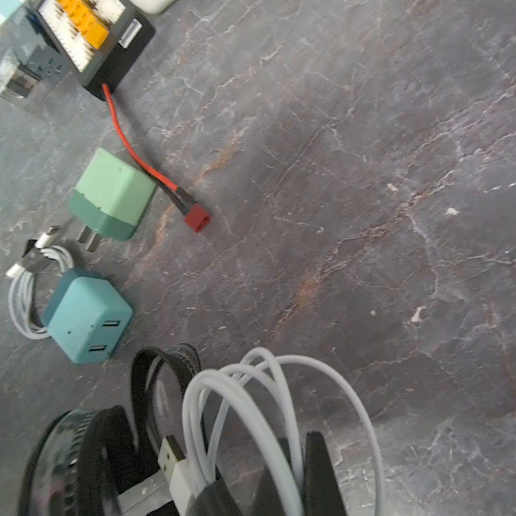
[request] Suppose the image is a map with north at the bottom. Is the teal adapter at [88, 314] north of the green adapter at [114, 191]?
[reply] Yes
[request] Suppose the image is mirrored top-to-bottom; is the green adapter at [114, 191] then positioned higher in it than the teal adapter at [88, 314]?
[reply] No
